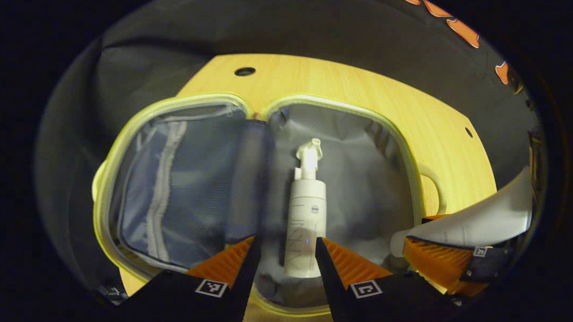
Camera distance of the wooden table seen at (353, 83)? No need to be exact.
16 inches
Tell me if the surface at (195, 185) is beyond 20 inches from the camera.
no
The surface at (383, 218) vs the surface at (363, 132): is the first one farther from the camera?
no
Tell me the distance from the camera to the surface at (321, 113). No need to be exact.
10 inches
